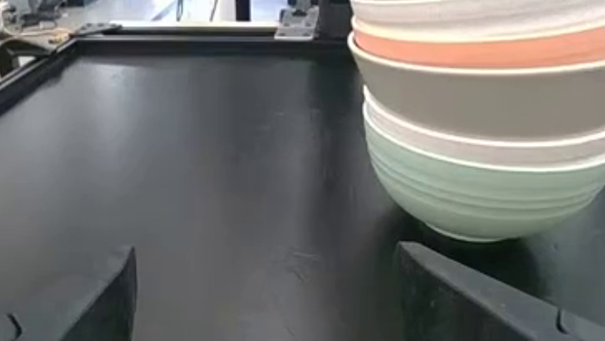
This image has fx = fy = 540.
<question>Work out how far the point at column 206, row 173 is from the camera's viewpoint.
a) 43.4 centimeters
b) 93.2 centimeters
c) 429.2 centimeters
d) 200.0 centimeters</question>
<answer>a)</answer>
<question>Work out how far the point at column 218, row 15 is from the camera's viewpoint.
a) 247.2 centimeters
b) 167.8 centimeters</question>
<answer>b)</answer>
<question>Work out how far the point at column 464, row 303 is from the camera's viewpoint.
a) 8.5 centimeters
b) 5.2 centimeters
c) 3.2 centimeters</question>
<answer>a)</answer>
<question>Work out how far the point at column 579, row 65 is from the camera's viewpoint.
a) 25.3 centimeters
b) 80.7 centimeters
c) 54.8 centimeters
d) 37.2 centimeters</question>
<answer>a)</answer>
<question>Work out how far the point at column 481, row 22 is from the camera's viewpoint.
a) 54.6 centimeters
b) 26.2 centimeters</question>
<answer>b)</answer>
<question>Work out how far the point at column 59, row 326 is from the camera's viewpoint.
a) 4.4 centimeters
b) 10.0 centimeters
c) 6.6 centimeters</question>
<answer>c)</answer>
